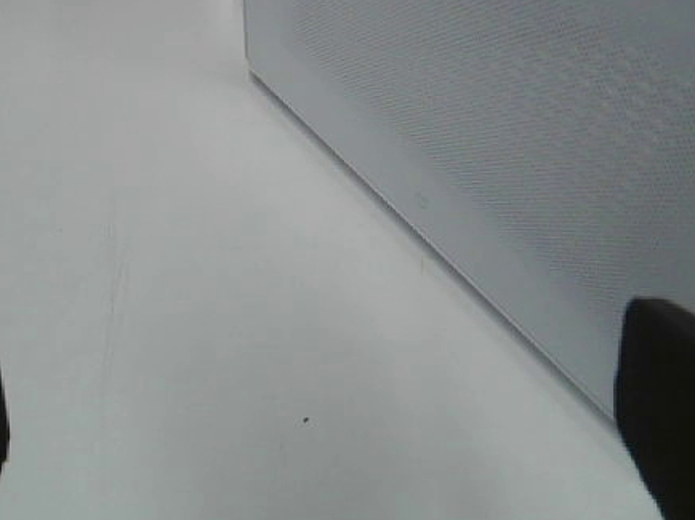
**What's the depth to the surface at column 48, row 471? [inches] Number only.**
15

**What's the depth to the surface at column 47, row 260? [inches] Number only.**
18

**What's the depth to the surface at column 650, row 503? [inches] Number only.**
15

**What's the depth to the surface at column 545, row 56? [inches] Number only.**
12

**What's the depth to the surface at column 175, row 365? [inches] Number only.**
16

